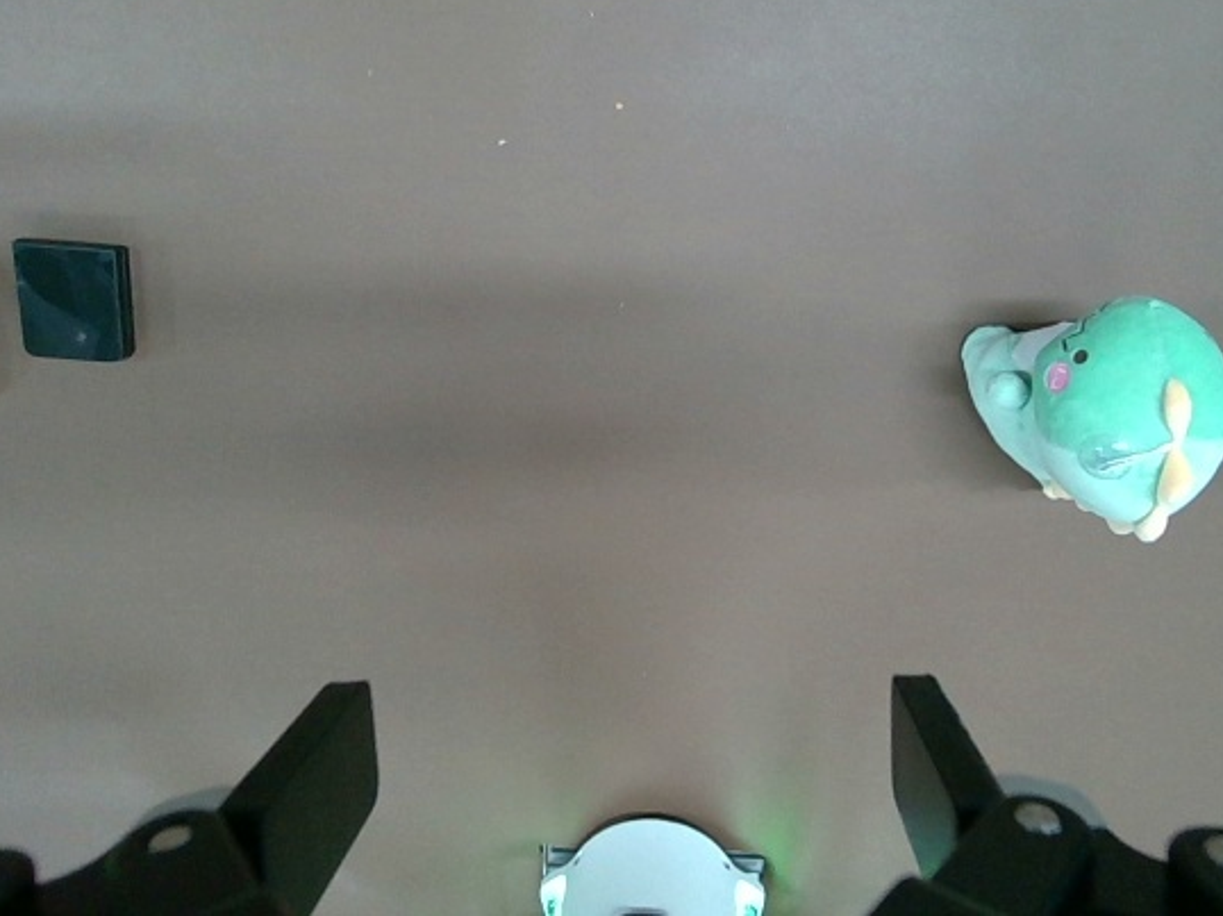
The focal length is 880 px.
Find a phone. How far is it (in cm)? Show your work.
Location: (73, 301)
Edge pixels: (70, 241), (77, 359)
Apparent span = sqrt((77 - 70)**2 + (359 - 241)**2) = 118 px
Actual span ~ 8.4 cm
Distance = focal length * actual span / apparent span = 880 * 8.4 / 118 = 62.6 cm
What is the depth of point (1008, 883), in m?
0.093
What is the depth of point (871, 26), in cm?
57.2
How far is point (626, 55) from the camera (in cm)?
58.1
